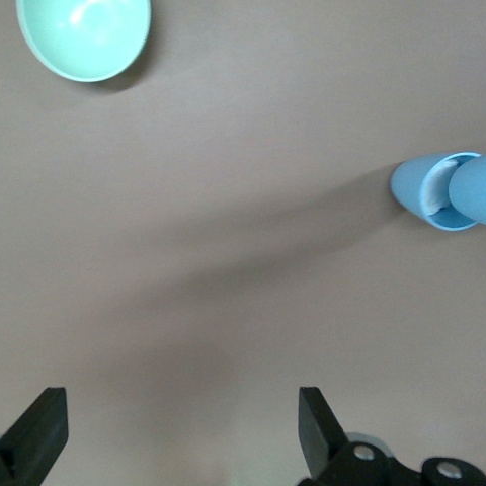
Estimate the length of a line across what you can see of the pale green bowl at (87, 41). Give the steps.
True span: about 12.6 cm
Edges: (26, 41), (145, 41)
Span in the image = 145 - 26 = 119 px
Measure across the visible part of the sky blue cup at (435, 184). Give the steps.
True span: about 7.6 cm
Edges: (435, 154), (435, 226)
Span in the image = 226 - 154 = 72 px
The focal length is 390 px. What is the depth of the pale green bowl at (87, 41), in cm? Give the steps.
Distance = focal length * true span / span in the image = 390 * 12.6 / 119 = 41.3 cm
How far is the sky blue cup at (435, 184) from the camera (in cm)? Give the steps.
Distance = focal length * true span / span in the image = 390 * 7.6 / 72 = 41.2 cm
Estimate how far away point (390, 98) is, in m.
0.463
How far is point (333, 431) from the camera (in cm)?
11.6
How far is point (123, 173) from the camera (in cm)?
49.5
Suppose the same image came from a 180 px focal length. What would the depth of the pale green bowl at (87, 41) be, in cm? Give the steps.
Distance = focal length * true span / span in the image = 180 * 12.6 / 119 = 19.1 cm
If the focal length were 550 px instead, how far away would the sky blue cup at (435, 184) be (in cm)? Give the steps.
Distance = focal length * true span / span in the image = 550 * 7.6 / 72 = 58.1 cm
